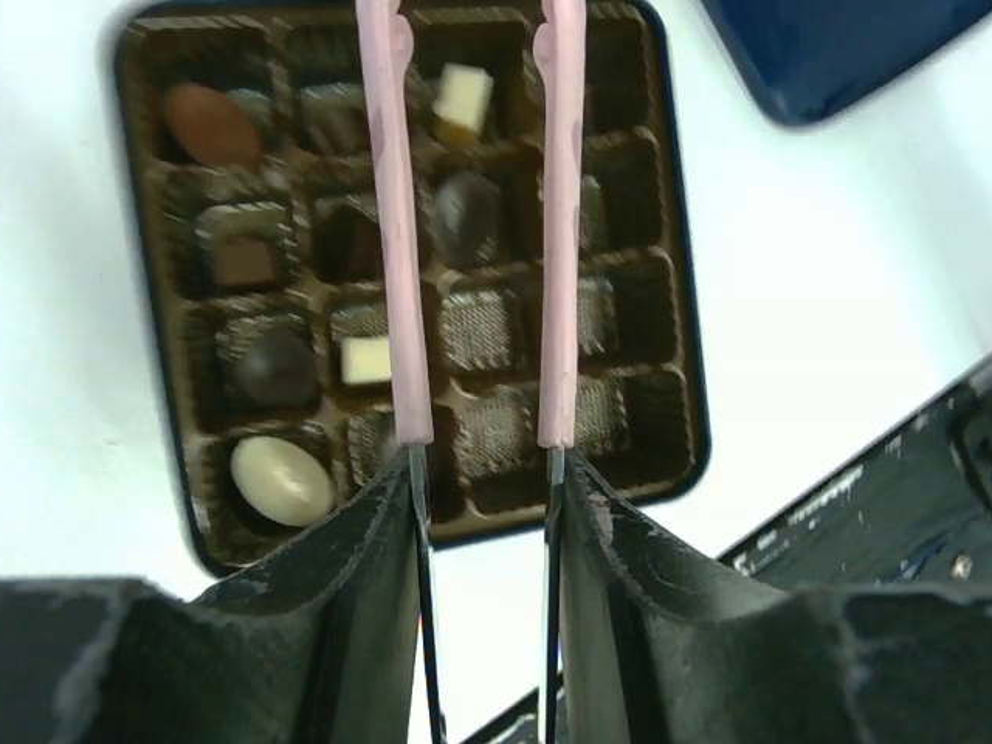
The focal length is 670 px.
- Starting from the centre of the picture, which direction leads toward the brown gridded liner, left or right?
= left
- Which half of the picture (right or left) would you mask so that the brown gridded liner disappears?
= left
